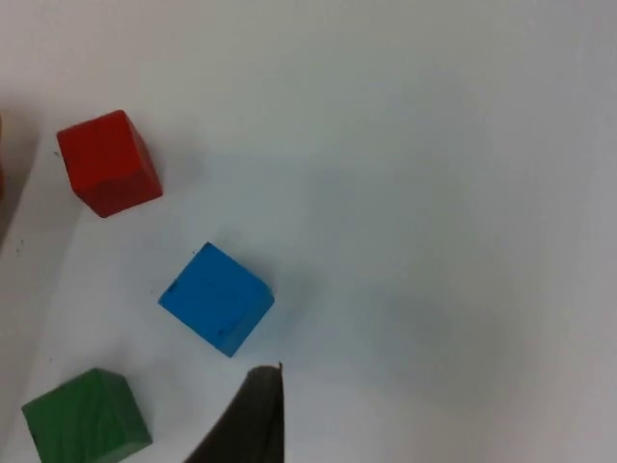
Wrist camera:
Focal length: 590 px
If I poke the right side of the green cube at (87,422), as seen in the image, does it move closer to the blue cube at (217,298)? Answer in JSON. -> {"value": "no"}
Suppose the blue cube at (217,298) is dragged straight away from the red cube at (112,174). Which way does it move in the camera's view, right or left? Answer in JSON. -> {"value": "right"}
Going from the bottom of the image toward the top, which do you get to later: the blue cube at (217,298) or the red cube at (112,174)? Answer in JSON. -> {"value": "the red cube"}
